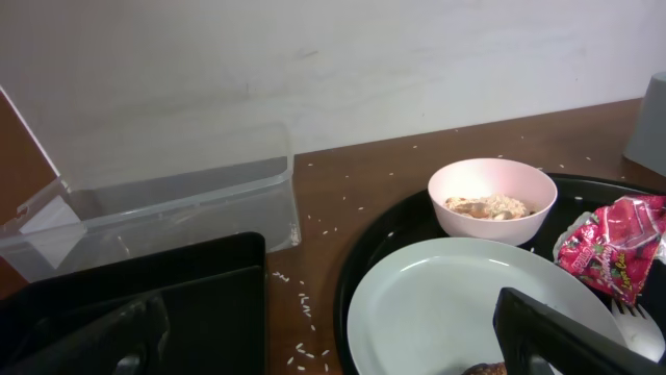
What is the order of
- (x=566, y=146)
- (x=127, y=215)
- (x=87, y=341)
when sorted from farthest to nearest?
(x=566, y=146) > (x=127, y=215) > (x=87, y=341)

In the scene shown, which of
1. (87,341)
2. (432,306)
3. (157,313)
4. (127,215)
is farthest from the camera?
(127,215)

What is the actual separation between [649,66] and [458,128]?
0.327 metres

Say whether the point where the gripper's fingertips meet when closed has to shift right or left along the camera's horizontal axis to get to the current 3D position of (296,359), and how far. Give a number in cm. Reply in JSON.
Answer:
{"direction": "left", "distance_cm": 2.9}

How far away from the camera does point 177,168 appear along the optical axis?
0.648 m

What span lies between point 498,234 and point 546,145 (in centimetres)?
27.1

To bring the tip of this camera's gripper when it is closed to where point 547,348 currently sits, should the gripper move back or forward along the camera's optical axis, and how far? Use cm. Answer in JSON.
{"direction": "back", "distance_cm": 2.2}

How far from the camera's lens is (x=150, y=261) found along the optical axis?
1.169 ft

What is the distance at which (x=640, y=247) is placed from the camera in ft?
0.919

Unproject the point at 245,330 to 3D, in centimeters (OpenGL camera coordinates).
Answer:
(-7.9, -12.7, -30.0)

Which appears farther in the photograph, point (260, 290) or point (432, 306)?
point (260, 290)

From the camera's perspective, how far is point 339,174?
53.1 centimetres

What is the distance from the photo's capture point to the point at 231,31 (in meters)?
0.531

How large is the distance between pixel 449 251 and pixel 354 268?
3.59 inches

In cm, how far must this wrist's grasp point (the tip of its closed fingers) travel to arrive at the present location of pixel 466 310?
22.2

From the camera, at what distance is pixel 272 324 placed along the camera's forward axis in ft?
1.000

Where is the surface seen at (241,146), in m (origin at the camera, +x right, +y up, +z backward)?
(-0.170, 0.078, -0.628)

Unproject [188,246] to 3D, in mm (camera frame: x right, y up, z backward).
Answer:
(-152, -61, -355)

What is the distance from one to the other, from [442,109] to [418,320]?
1.387 ft

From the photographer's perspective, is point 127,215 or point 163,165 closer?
point 127,215

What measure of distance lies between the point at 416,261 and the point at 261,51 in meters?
0.419

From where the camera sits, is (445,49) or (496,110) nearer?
(445,49)

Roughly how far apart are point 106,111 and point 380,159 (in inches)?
19.16

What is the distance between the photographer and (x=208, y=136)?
61.8 centimetres

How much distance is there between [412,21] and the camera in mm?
527

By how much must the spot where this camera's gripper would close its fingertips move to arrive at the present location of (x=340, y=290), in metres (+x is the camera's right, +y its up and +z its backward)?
(0.008, -0.058, -0.209)

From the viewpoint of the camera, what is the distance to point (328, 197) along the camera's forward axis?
47.7 cm
